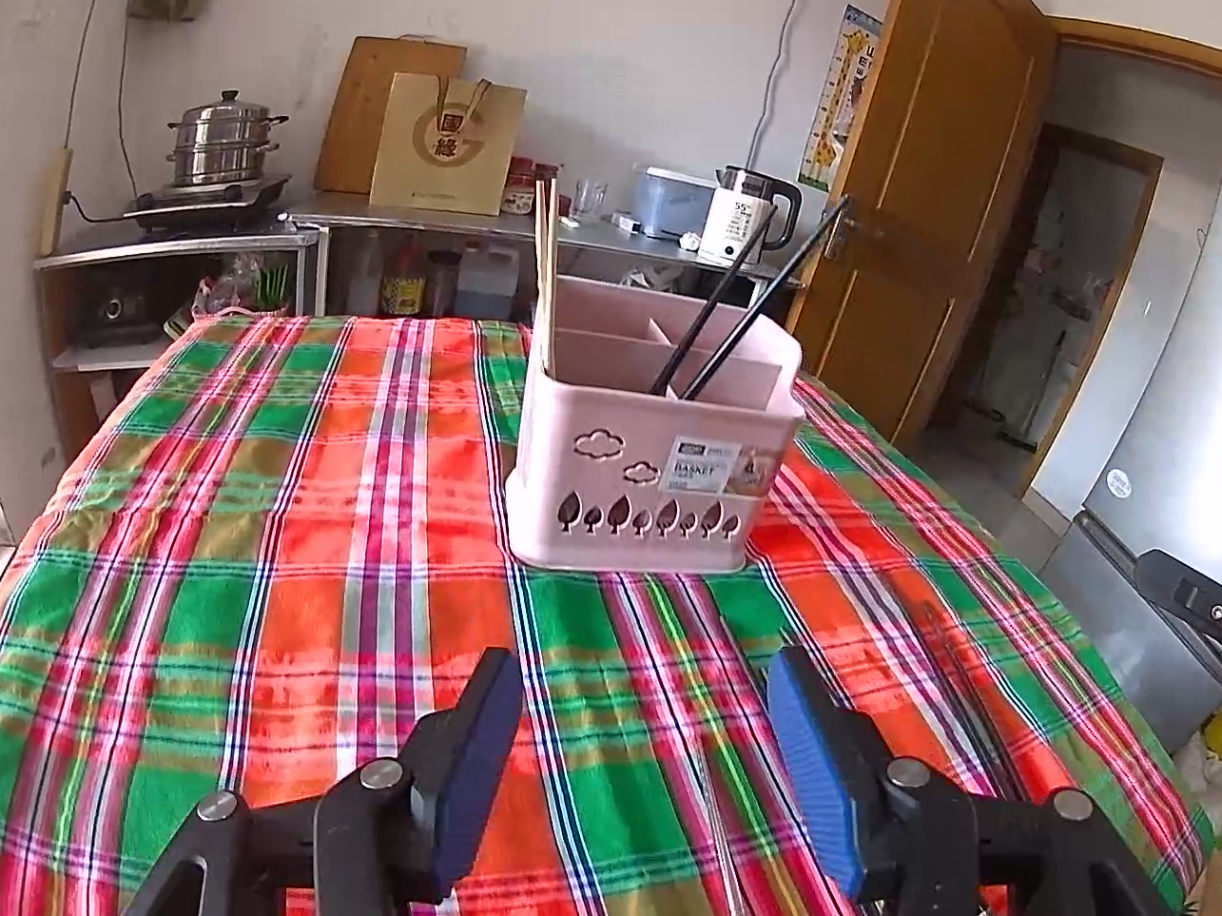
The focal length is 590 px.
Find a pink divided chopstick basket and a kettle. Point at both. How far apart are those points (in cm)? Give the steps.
Pink divided chopstick basket: at (627, 479), depth: about 30.8 cm
Kettle: at (743, 204), depth: about 119.1 cm
Difference in the image plane: about 71.1 cm
Depth difference = 119.1 - 30.8 = 88.3 cm
Straight-line distance = sqrt(difference in the image plane^2 + depth difference^2) = sqrt(71.1^2 + 88.3^2) = 113.4 cm
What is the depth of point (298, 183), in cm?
114.6
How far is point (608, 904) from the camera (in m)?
0.178
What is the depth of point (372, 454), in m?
0.359
